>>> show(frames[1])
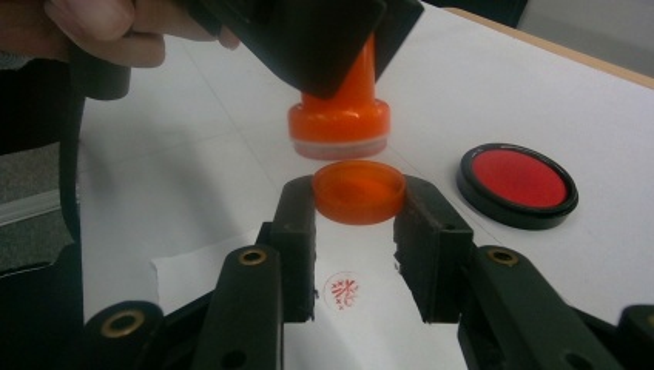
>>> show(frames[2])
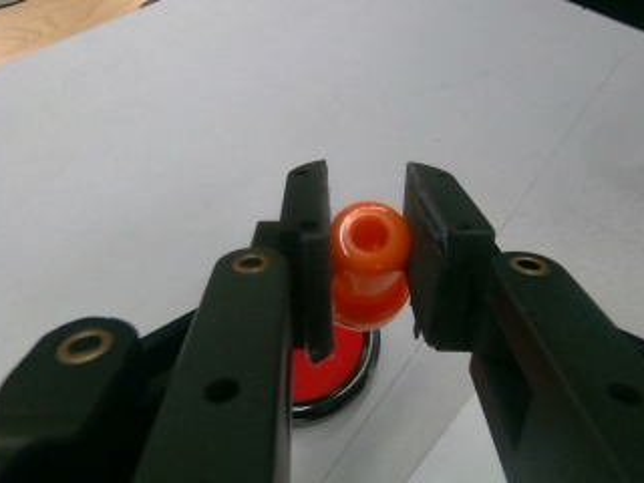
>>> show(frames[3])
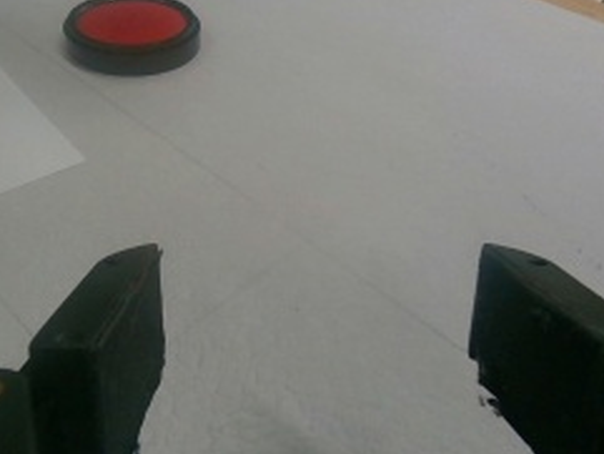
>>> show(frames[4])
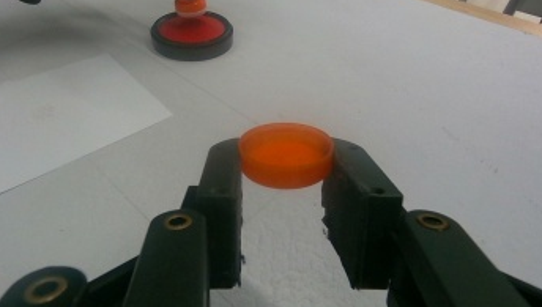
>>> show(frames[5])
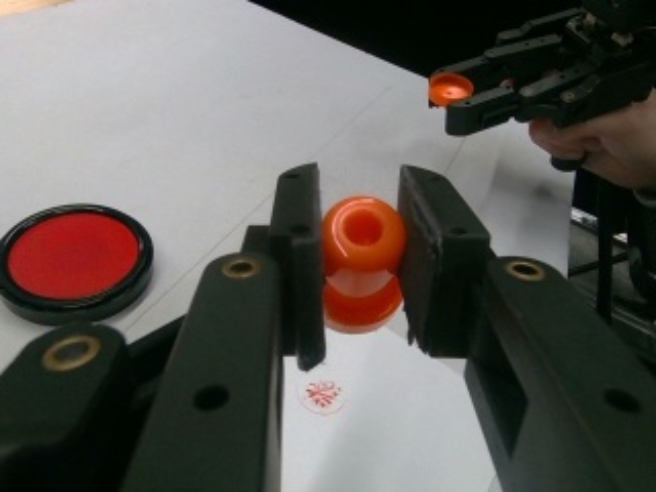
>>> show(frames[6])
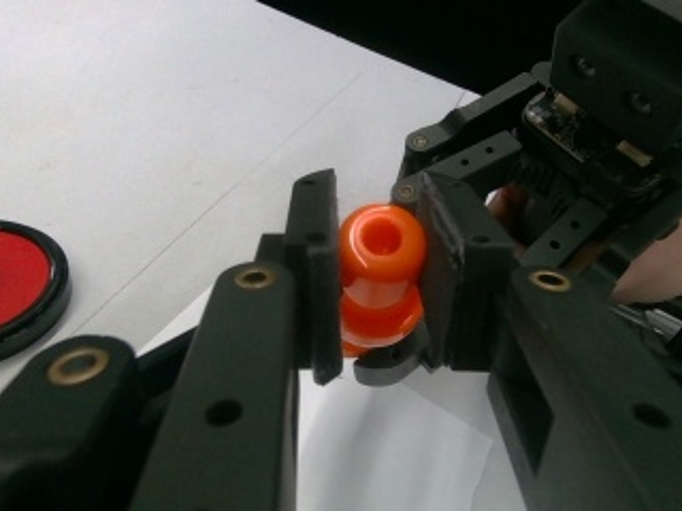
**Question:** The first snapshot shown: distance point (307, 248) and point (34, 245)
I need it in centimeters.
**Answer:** 133.9

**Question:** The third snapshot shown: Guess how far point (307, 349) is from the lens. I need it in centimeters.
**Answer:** 16.4

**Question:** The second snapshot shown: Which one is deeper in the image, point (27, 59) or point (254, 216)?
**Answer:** point (27, 59)

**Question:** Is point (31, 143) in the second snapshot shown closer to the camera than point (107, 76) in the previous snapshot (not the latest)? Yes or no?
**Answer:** yes

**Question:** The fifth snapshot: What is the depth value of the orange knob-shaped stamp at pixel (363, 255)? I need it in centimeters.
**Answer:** 9.4

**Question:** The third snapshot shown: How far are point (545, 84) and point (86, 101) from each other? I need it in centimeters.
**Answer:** 23.6

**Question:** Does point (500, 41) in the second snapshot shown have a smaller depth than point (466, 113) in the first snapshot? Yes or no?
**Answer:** no

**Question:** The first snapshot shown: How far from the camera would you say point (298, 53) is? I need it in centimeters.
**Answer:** 6.4

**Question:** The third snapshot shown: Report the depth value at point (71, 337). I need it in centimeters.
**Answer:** 6.6

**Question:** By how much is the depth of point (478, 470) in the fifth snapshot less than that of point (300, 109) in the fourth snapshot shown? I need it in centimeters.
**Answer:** 4.0

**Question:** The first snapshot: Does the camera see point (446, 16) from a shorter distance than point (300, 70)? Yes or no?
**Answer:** no

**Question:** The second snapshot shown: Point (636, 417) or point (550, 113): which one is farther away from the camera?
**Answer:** point (550, 113)

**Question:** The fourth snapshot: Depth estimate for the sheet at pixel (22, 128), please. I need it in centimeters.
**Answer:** 20.2

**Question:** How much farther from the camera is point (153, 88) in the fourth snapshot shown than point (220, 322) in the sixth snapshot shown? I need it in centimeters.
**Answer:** 17.6

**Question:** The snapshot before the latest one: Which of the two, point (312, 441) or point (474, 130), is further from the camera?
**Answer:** point (474, 130)

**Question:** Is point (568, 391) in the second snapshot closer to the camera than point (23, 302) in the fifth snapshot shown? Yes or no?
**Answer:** yes

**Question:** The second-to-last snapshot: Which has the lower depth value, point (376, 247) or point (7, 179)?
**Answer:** point (376, 247)

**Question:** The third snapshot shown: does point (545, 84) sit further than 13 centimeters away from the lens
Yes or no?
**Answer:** yes

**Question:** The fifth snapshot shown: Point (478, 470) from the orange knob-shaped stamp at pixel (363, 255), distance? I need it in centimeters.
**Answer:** 15.3

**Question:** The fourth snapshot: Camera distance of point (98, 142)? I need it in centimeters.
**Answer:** 19.9

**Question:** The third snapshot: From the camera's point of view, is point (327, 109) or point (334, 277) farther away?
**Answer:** point (327, 109)

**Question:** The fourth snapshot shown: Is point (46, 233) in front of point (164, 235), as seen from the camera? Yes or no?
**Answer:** no

